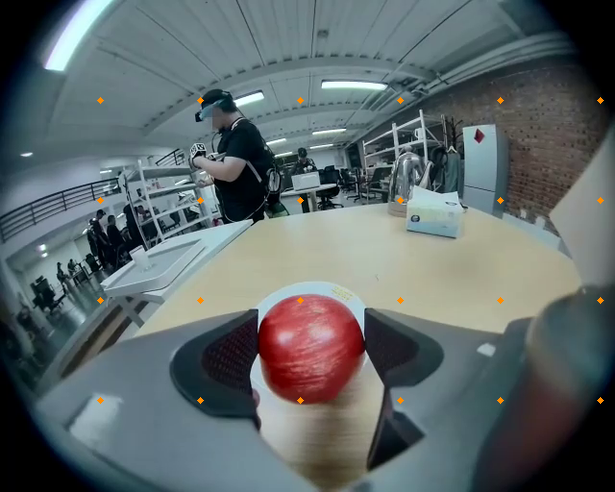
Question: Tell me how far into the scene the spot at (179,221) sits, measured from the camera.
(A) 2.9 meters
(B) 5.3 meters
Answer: A

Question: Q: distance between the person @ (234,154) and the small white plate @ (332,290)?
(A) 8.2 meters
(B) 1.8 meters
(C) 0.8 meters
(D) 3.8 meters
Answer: C

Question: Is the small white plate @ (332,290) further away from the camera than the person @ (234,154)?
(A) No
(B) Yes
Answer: A

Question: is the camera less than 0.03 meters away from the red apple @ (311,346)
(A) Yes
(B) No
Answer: B

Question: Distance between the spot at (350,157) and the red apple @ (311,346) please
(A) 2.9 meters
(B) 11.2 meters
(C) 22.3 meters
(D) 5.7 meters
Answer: D

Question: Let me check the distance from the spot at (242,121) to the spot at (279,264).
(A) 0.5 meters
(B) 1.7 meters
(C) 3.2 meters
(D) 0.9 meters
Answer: D

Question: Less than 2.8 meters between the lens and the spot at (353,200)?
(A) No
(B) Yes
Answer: A

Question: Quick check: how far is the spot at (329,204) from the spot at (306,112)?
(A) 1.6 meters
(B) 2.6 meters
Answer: B

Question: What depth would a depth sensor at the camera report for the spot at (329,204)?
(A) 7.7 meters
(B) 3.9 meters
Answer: B

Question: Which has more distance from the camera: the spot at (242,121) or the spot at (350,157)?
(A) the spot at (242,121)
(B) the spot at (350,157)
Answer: B

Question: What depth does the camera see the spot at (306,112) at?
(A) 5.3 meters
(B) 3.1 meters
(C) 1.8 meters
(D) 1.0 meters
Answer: B

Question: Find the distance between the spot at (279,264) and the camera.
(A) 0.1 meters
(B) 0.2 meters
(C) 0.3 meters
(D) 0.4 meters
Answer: C

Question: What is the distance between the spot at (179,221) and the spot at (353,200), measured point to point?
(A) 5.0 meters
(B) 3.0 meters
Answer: A

